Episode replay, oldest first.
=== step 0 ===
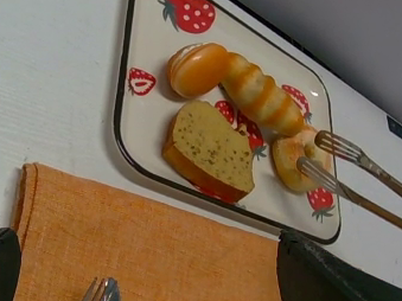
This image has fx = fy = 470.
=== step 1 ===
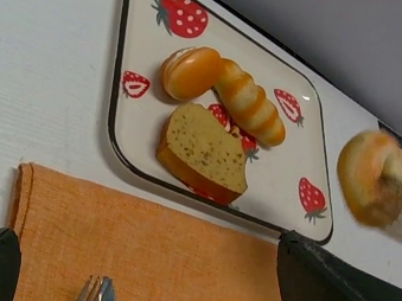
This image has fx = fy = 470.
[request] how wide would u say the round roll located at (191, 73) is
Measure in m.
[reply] 0.069 meters
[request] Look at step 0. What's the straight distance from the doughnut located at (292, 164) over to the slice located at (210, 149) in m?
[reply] 0.140 meters
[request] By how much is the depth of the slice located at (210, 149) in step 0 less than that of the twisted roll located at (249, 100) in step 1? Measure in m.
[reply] 0.073 meters
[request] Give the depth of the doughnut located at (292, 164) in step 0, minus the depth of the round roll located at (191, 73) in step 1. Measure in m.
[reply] 0.079 meters
